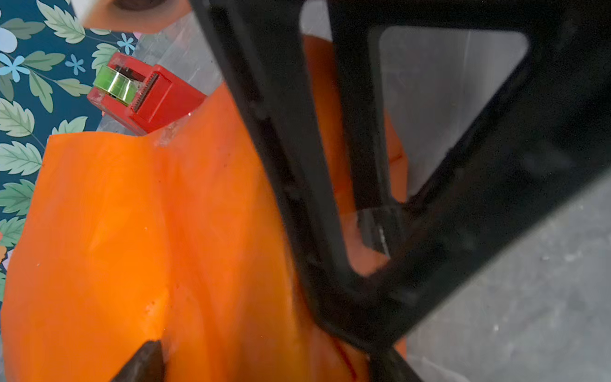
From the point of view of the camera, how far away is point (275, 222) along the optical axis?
0.245ft

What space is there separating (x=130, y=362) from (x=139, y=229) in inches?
2.35

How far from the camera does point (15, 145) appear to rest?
40.0 cm

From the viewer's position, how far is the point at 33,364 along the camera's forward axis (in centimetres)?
12.2

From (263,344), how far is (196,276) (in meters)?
0.035

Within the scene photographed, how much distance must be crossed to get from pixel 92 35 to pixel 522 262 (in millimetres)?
640

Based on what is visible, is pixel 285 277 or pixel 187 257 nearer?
pixel 285 277

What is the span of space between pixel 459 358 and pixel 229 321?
0.091 meters

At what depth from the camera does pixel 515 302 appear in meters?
0.120

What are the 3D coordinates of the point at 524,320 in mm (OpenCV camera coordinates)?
(74, 41, 118)

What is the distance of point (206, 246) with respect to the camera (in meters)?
0.090

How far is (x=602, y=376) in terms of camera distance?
10.4 centimetres

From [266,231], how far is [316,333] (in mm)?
24

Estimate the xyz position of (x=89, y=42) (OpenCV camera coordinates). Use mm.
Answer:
(-370, -238, 484)

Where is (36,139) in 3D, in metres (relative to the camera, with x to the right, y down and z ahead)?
(-0.406, -0.072, 0.420)

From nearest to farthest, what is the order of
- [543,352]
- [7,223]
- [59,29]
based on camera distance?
1. [543,352]
2. [7,223]
3. [59,29]

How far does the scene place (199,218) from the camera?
96 mm

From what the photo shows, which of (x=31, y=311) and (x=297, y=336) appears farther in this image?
(x=31, y=311)

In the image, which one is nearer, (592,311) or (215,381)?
(215,381)

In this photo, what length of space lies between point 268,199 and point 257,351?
3.2 centimetres

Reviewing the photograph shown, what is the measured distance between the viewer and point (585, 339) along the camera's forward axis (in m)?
0.109

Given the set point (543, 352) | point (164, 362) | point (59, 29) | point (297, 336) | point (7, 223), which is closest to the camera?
point (297, 336)

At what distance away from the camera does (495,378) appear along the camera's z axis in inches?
4.54
